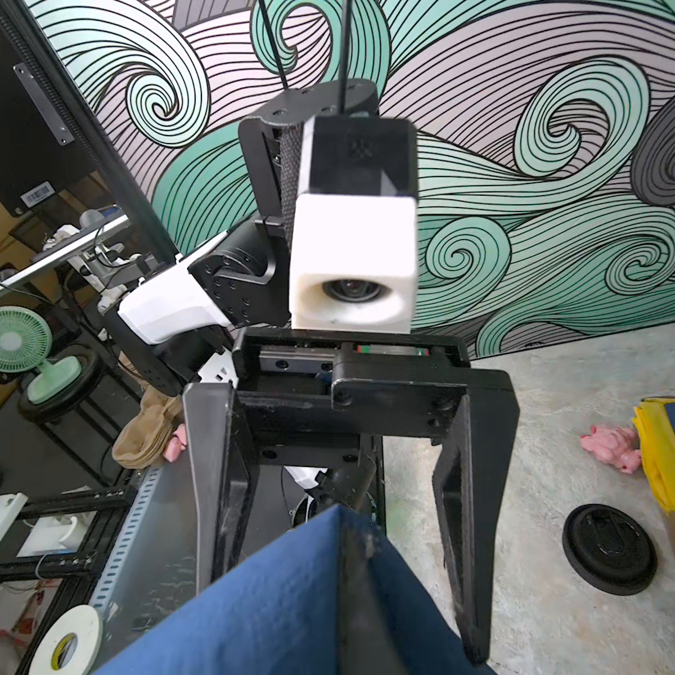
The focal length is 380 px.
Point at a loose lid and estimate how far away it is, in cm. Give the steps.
Pixel: (609, 549)
Edge pixels: (587, 582), (631, 517)
Size in the image = sqrt((631 - 587)^2 + (582 - 517)^2) = 78 px
True size ≈ 8.8 cm
Depth = focal length * true size / size in the image = 380 * 8.8 / 78 = 42.9 cm
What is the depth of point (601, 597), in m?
0.426
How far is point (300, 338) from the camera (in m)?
0.164
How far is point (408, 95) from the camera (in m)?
0.509
